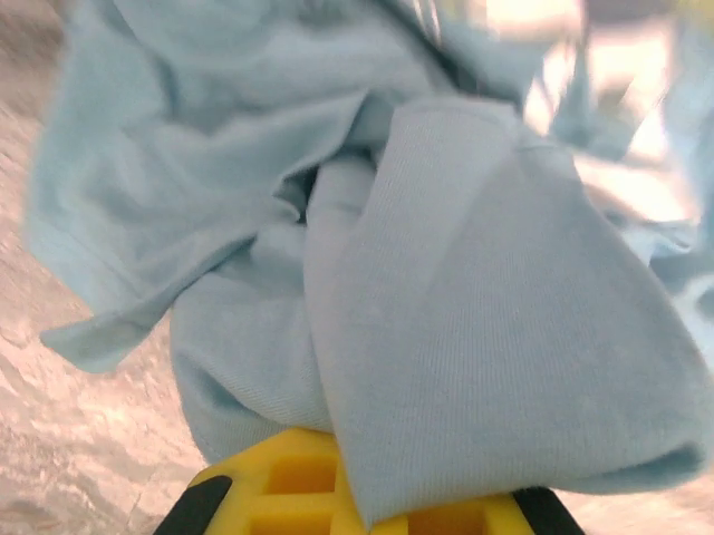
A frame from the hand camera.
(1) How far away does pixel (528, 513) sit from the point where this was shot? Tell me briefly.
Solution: The photo places pixel (528, 513) at a depth of 54 millimetres.
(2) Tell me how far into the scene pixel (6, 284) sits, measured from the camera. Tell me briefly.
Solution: Measured from the camera, pixel (6, 284) is 219 millimetres away.
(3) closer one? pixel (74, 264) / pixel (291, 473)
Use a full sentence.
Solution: Between pixel (74, 264) and pixel (291, 473), the lens is nearest to pixel (291, 473).
